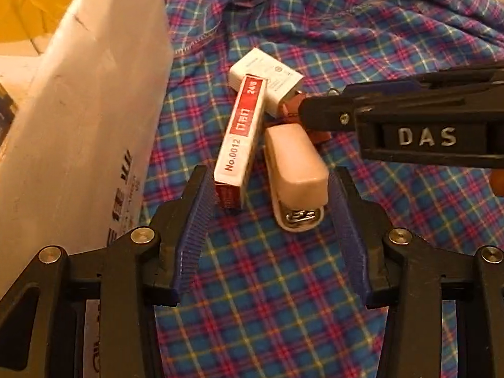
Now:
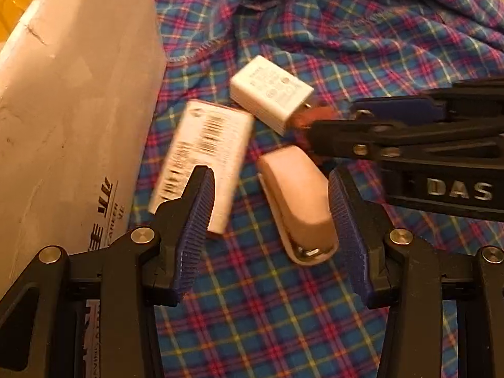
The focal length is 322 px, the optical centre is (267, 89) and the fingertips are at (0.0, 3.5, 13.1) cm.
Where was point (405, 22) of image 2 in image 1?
[382, 13]
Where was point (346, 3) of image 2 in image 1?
out of view
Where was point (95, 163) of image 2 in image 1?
[119, 142]
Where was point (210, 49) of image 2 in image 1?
[203, 41]
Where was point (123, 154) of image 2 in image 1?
[141, 133]
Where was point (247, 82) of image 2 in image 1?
[244, 71]
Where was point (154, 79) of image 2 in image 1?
[165, 69]
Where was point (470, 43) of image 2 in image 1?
[445, 30]
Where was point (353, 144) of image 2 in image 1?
[338, 115]
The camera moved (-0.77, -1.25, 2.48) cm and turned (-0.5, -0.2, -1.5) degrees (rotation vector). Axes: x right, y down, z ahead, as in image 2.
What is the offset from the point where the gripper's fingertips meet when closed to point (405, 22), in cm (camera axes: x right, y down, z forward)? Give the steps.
Match in image 1: (382, 13)
Lens distortion: too large to triangulate
Estimated depth ≈ 23.7 cm
Right of the camera ≈ 11.0 cm
Down from the camera ≈ -5.4 cm
Offset = (right, down, depth) − fingertips = (11.0, -5.4, 23.7) − (0.0, 3.5, 13.1) = (11.0, -8.9, 10.6) cm
Would the fingertips close on that exact spot? no
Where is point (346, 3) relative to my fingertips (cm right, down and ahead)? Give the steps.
Match in image 1: out of view, so can't triangulate
Estimated depth ≈ 24.2 cm
Right of the camera ≈ 6.2 cm
Down from the camera ≈ -6.8 cm
Offset = (right, down, depth) − fingertips = (6.2, -6.8, 24.2) − (0.0, 3.5, 13.1) = (6.2, -10.3, 11.1) cm
Would the fingertips close on that exact spot? no
